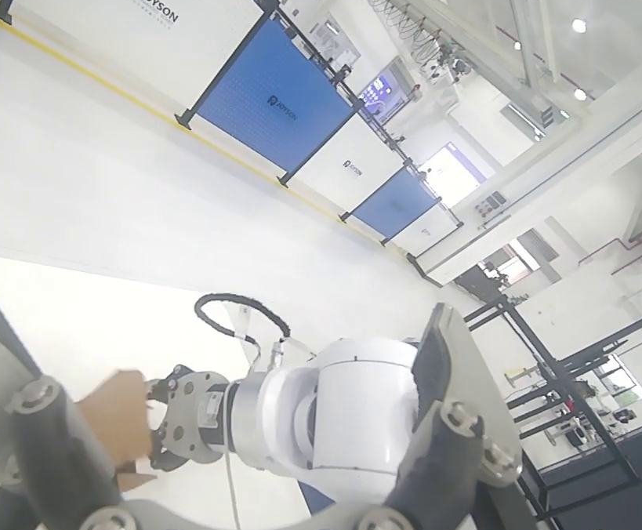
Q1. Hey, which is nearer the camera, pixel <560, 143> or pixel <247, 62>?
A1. pixel <247, 62>

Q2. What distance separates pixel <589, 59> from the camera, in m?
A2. 6.32

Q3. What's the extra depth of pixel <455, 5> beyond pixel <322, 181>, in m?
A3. 2.05

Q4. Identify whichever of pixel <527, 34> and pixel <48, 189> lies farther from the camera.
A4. pixel <527, 34>

